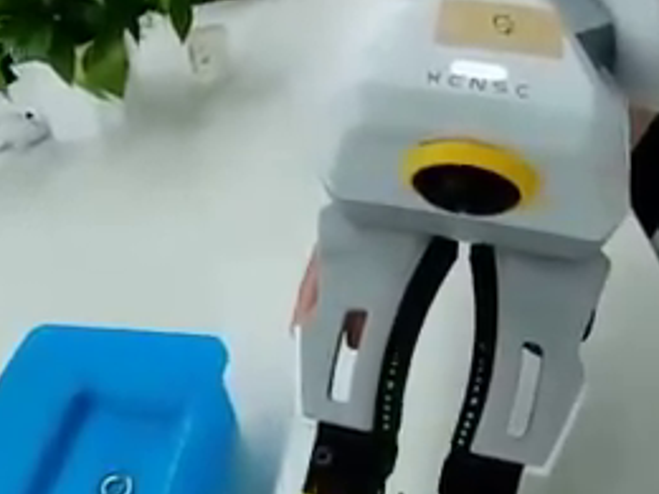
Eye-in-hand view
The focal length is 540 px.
* **measured depth of the point at x=500, y=19 (inches):** 3.8
* **measured distance the point at x=239, y=320 to the point at x=236, y=302 (inches):** 0.7
* **farther of the point at x=315, y=467 and the point at x=239, y=320:** point at x=239, y=320
* **closer one (the point at x=569, y=285, the point at x=236, y=302):** point at x=569, y=285
* **the point at x=581, y=305 to the point at x=333, y=439 dist (inches):** 3.2
* **the point at x=333, y=439 depth from viewpoint (inches):** 5.7
